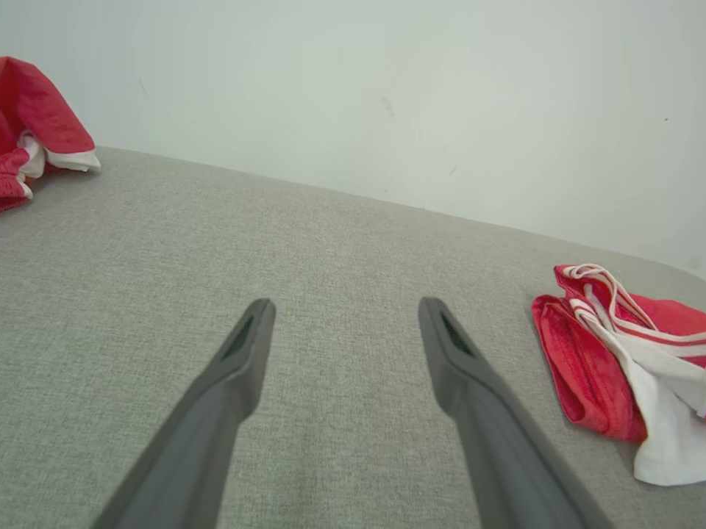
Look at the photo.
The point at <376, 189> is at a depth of 73 cm.
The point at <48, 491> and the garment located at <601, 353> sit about 31 cm from each other.
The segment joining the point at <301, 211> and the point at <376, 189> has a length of 40 cm.
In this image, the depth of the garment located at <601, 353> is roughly 25 cm.
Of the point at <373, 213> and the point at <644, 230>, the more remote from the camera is the point at <644, 230>.
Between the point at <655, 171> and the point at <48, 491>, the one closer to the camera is the point at <48, 491>.
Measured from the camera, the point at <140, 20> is 52 cm away.
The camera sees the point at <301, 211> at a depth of 35 cm.
